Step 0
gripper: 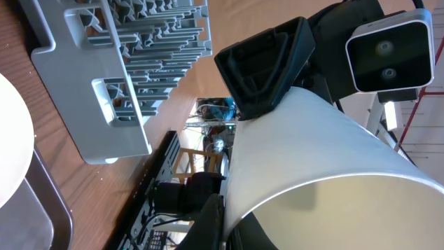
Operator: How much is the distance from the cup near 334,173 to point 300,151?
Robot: around 1.4 cm
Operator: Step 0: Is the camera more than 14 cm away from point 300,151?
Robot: no
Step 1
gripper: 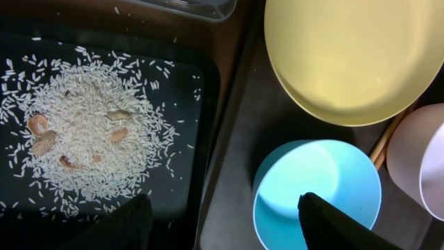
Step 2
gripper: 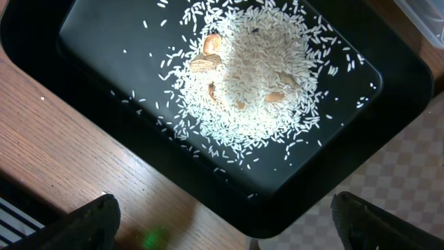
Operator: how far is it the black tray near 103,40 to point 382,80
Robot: around 24.2 cm
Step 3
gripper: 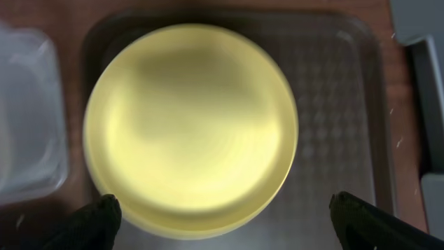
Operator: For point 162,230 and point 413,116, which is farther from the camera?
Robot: point 413,116
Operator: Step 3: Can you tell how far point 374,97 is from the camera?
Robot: around 25.3 cm
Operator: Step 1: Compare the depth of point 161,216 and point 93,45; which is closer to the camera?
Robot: point 93,45
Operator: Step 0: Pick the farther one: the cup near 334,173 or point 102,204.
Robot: point 102,204
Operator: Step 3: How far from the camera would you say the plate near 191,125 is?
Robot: around 22.1 cm
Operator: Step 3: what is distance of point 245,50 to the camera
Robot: around 22.6 cm
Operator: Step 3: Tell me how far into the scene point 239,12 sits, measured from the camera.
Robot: around 23.1 cm
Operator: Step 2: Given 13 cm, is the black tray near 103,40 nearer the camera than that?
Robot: no
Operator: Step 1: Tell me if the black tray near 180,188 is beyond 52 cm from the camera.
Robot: no
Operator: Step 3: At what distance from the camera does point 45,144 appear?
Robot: around 20.1 cm
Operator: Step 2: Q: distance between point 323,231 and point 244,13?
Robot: around 22.8 cm
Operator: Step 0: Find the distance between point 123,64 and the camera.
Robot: around 24.6 cm
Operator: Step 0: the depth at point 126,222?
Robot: around 40.6 cm
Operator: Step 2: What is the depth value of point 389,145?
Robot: around 20.6 cm
